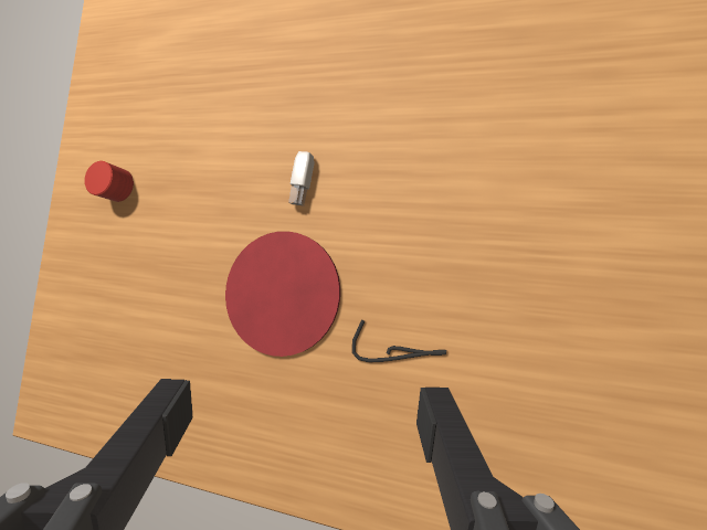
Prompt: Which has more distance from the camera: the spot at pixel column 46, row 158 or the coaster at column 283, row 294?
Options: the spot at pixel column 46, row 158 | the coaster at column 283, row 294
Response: the spot at pixel column 46, row 158

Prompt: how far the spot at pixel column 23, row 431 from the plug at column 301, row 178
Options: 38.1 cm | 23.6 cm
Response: 38.1 cm

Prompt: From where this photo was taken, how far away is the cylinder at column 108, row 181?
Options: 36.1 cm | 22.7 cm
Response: 36.1 cm

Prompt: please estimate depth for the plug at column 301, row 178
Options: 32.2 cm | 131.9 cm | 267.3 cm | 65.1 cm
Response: 32.2 cm

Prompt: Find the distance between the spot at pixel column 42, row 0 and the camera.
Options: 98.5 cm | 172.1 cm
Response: 172.1 cm

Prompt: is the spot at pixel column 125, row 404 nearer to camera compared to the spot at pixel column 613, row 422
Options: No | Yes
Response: No

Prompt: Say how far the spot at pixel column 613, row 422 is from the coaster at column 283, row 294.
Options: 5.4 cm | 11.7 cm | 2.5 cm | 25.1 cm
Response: 25.1 cm

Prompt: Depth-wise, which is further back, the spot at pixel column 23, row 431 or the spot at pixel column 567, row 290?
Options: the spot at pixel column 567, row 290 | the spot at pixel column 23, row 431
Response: the spot at pixel column 23, row 431

